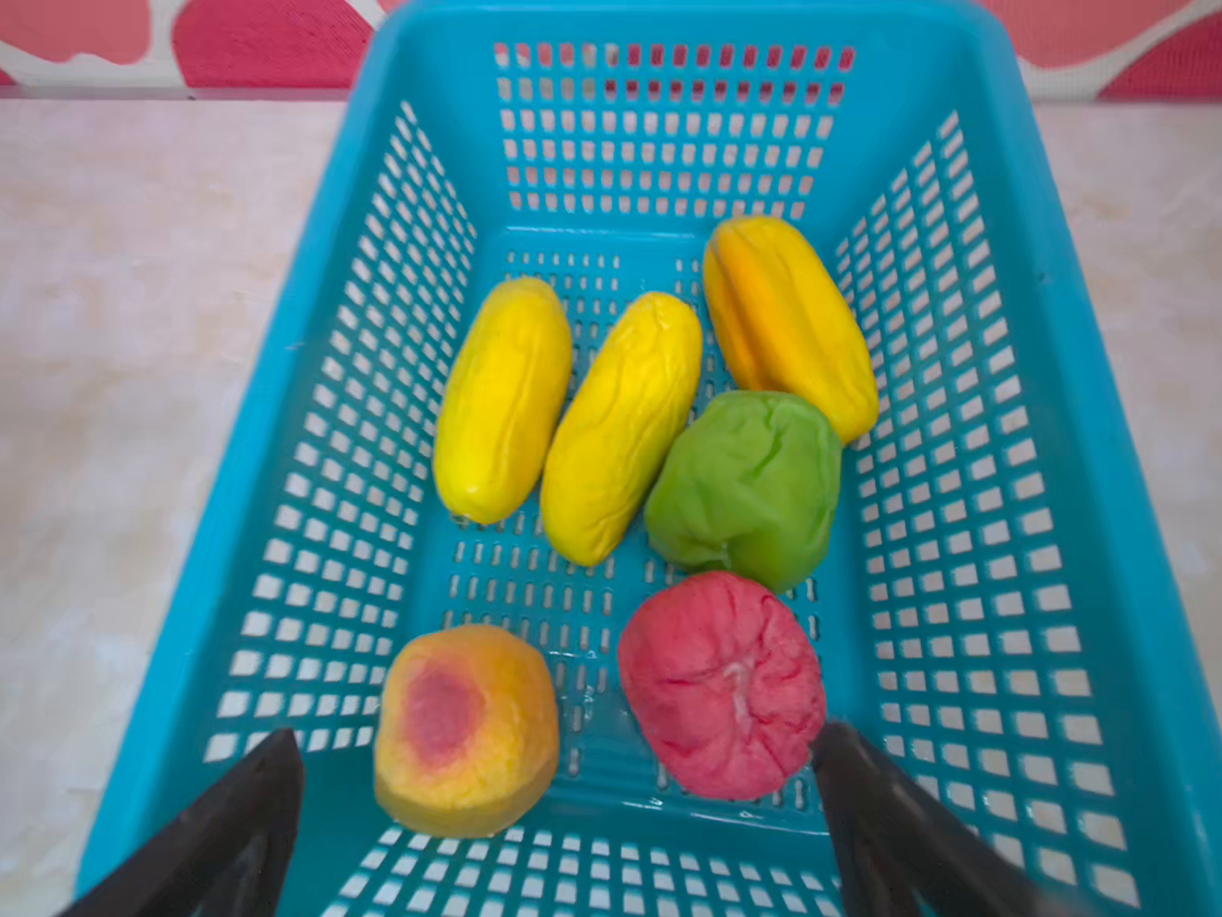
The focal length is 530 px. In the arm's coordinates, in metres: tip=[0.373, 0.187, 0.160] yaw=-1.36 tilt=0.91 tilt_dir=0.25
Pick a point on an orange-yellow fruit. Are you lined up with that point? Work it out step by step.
Orange-yellow fruit: pixel (468, 733)
Going straight down, the gripper lands at: (575, 745)
Error right in the picture ≈ -0.029 m
Error up in the picture ≈ 0.004 m
Picture right, in the arm's axes = (cos(yaw), sin(yaw)) = (cos(-1.36), sin(-1.36)) = (0.209, -0.978)
Picture up, in the arm's axes = (-sin(yaw), cos(yaw)) = (0.978, 0.209)
Move = error right * picture right + error up * picture up = -0.029 * (0.209, -0.978) + 0.004 * (0.978, 0.209) = (-0.002, 0.029) m
Target = tip + move = (0.373, 0.187) + (-0.002, 0.029) = (0.371, 0.216) m
Distance to move = sqrt((-0.002)^2 + 0.029^2) = 0.029 m
Lined up (within 0.02 m)? 0.029 >= 0.02, so no
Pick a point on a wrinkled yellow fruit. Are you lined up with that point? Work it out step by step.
Wrinkled yellow fruit: pixel (626, 417)
Going straight down, the gripper lands at: (575, 745)
Error right in the picture ≈ 0.025 m
Error up in the picture ≈ 0.117 m
Picture right, in the arm's axes = (cos(yaw), sin(yaw)) = (cos(-1.36), sin(-1.36)) = (0.209, -0.978)
Picture up, in the arm's axes = (-sin(yaw), cos(yaw)) = (0.978, 0.209)
Move = error right * picture right + error up * picture up = 0.025 * (0.209, -0.978) + 0.117 * (0.978, 0.209) = (0.120, 0.000) m
Target = tip + move = (0.373, 0.187) + (0.120, 0.000) = (0.493, 0.187) m
Distance to move = sqrt(0.120^2 + 0.000^2) = 0.120 m
Lined up (within 0.02 m)? 0.120 >= 0.02, so no
